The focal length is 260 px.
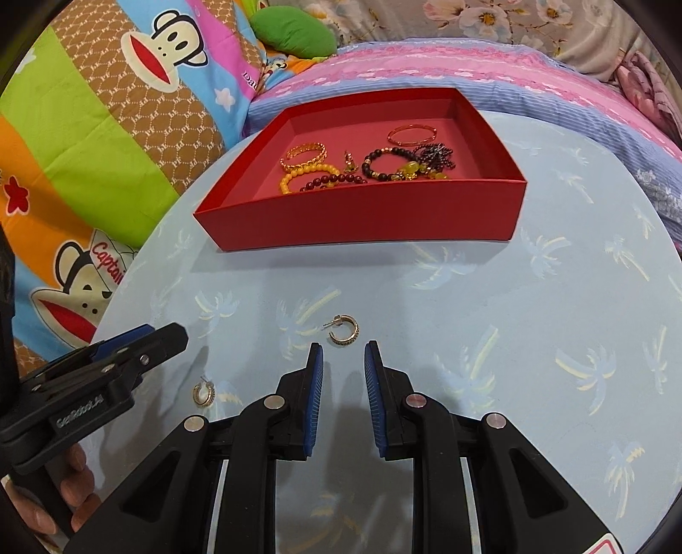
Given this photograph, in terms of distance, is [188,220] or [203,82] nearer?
[188,220]

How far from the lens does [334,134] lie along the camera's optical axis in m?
0.315

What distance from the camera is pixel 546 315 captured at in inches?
4.87

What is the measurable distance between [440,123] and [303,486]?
15.33 inches

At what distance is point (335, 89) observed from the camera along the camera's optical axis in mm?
383

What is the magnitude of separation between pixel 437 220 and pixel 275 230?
0.379 ft

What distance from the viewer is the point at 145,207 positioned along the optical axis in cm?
30.4

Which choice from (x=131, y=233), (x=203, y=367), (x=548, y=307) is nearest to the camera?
(x=548, y=307)

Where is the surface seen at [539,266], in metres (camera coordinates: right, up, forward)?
(0.133, 0.013, 0.142)

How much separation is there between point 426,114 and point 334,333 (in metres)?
0.315

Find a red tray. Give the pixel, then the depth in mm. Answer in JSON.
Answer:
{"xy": [362, 222], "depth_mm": 170}

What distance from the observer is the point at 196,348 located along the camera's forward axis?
17.4 centimetres

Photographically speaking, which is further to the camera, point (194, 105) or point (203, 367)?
point (194, 105)

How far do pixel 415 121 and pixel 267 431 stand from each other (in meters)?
0.368

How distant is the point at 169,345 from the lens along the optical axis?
0.425 feet

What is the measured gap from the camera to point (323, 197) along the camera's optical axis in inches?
6.16

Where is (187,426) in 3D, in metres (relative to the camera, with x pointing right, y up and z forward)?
(-0.047, -0.042, 0.061)

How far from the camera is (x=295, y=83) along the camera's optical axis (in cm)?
49.0
